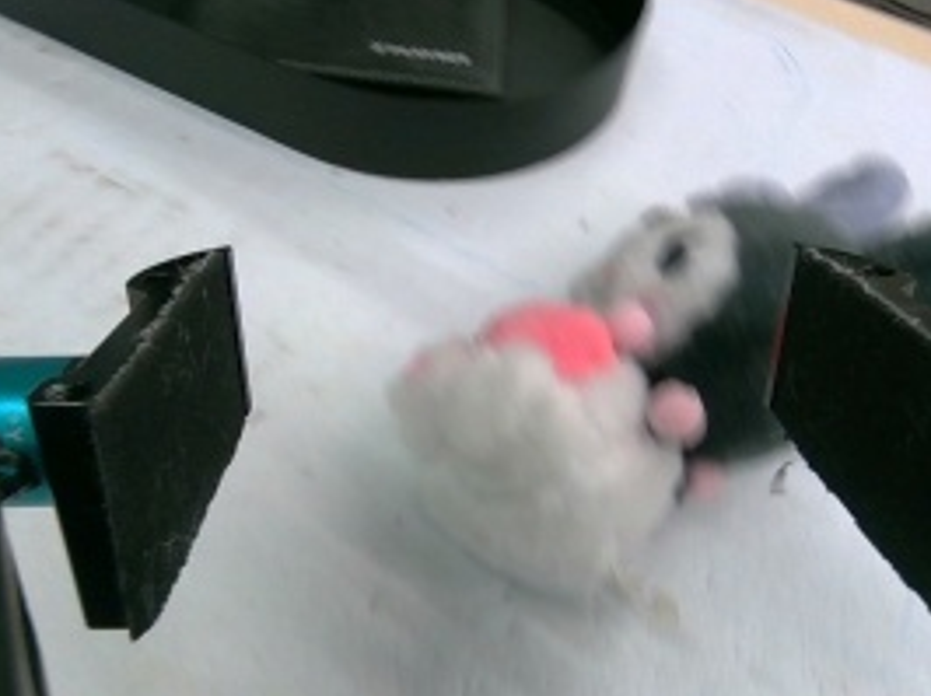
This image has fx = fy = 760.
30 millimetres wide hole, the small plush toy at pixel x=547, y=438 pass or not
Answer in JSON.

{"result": false}

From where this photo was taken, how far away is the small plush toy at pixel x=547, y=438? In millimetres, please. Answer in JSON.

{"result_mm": 128}

